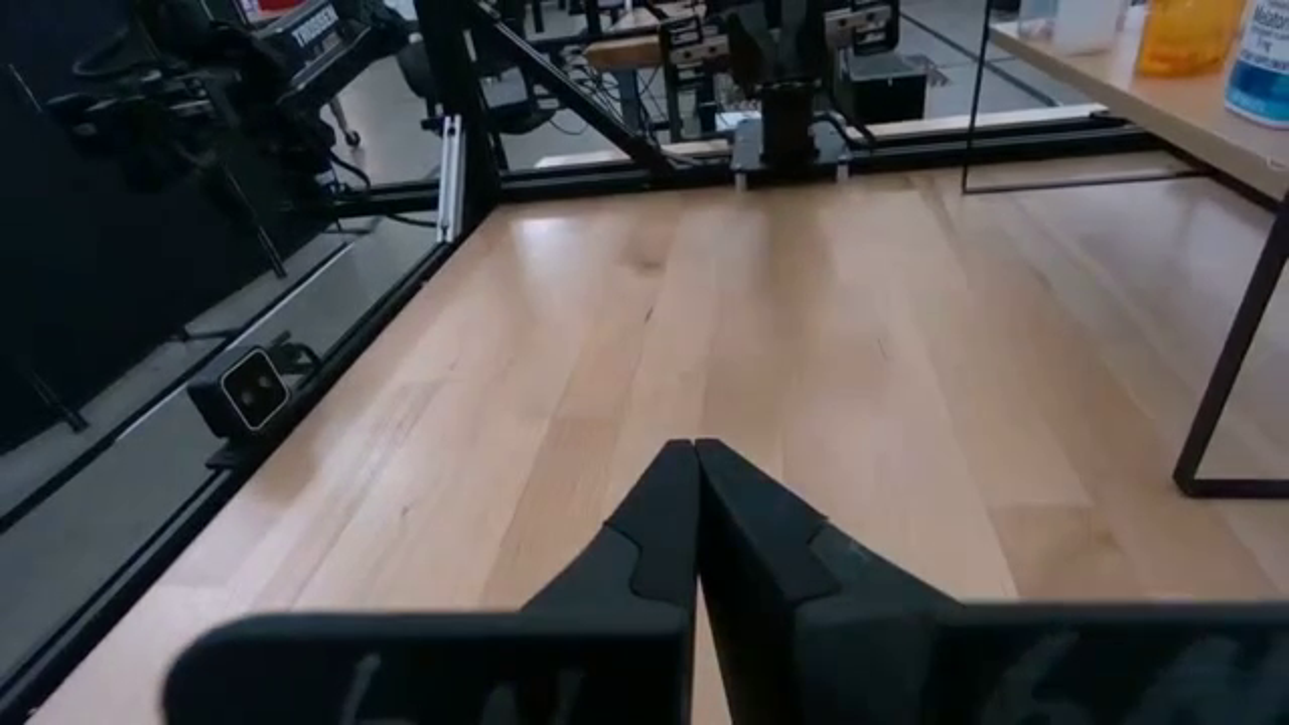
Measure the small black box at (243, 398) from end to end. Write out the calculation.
True size ≈ 5.3 cm
Edges: (216, 357), (263, 427)
Size in pixels = sqrt((263 - 216)^2 + (427 - 357)^2) = 84 px
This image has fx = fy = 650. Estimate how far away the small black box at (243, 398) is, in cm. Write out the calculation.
Distance = focal length * true size / size in pixels = 650 * 5.3 / 84 = 41.0 cm
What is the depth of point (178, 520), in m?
0.378
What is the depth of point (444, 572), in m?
0.320
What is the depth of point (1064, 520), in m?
0.295
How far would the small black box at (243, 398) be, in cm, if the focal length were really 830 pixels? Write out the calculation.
Distance = focal length * true size / size in pixels = 830 * 5.3 / 84 = 52.4 cm
